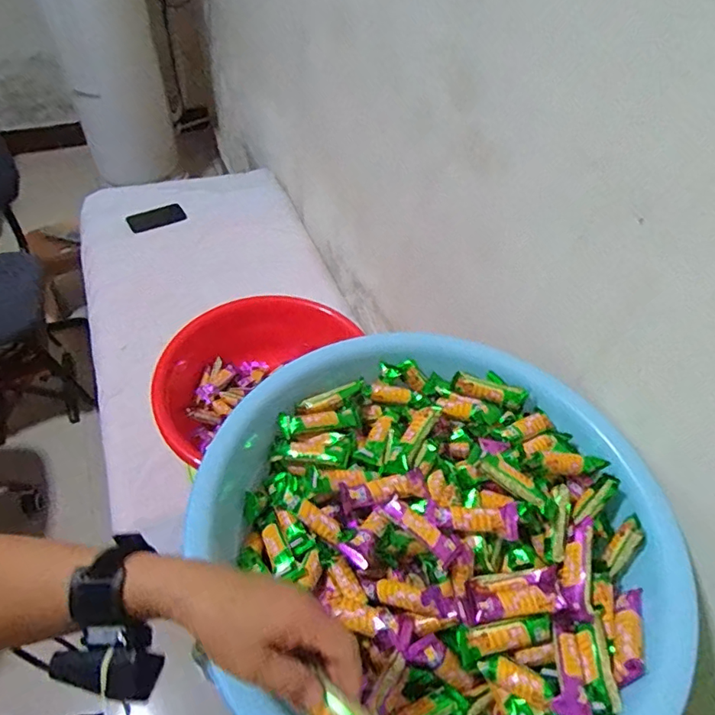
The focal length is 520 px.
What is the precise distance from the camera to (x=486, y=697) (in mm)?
482

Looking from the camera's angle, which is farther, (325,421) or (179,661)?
(179,661)

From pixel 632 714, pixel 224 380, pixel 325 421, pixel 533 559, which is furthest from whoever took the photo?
pixel 224 380

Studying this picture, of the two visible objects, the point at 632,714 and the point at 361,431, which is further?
the point at 361,431

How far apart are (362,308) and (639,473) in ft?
2.692

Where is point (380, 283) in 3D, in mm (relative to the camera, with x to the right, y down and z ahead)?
(53, -171, 1208)

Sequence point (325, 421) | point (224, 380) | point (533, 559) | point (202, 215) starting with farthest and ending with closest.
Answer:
point (202, 215), point (224, 380), point (325, 421), point (533, 559)

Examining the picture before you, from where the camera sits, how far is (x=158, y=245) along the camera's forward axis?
5.040 feet

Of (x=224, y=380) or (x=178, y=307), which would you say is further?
(x=178, y=307)

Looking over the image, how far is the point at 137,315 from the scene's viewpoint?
1301 millimetres

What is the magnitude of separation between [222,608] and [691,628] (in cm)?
38.9

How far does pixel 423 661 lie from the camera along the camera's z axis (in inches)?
18.15

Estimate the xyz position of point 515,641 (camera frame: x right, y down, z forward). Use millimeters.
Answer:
(141, 254, 471)

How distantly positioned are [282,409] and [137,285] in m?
1.001

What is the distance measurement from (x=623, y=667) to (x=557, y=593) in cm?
7.1

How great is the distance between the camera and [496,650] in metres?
0.471

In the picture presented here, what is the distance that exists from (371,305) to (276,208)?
63.0 centimetres

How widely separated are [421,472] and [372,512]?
0.066 meters

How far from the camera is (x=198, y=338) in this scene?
0.991 m

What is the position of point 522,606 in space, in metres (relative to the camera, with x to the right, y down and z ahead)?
(0.151, 0.228, 0.481)

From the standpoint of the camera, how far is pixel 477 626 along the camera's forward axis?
47.8cm

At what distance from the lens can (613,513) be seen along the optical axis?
1.804 ft

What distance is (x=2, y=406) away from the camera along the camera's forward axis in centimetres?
158.2
